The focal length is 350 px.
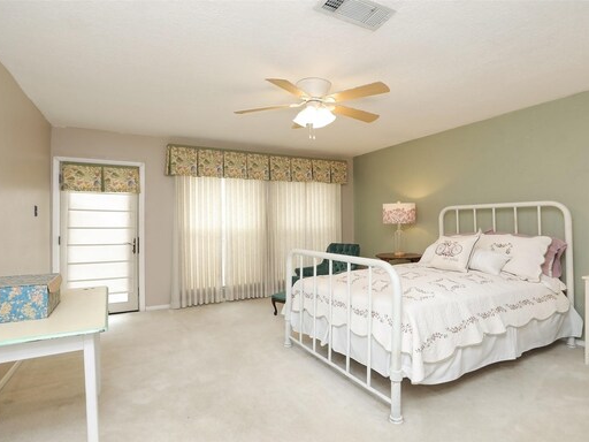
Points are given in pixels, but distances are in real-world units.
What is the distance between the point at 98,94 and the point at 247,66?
1.54 metres

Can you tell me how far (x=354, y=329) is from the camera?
2.34 meters

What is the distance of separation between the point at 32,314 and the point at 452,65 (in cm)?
289

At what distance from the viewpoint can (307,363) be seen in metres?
2.80

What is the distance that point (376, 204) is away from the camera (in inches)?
218

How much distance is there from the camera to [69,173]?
4.32m

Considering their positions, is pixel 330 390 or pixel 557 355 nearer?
pixel 330 390

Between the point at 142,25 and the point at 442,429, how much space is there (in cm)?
281

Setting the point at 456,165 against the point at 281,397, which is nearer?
the point at 281,397

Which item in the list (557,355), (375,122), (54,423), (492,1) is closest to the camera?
(492,1)

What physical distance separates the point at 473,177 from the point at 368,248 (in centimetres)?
218

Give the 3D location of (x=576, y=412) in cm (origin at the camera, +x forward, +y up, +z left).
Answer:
(196, -112, -166)

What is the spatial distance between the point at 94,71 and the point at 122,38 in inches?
26.2

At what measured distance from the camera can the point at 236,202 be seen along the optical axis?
5.09 m

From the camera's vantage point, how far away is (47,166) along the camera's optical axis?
4133 millimetres

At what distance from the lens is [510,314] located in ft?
8.18

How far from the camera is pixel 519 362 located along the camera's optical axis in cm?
268

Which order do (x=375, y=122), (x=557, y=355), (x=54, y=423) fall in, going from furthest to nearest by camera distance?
(x=375, y=122) → (x=557, y=355) → (x=54, y=423)

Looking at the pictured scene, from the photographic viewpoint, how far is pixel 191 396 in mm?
2354

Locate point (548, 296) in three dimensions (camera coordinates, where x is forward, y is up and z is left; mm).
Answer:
(2760, -619, -2086)

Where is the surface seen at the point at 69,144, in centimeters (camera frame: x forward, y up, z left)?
(432, 90, 264)

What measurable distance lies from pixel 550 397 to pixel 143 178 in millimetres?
4680
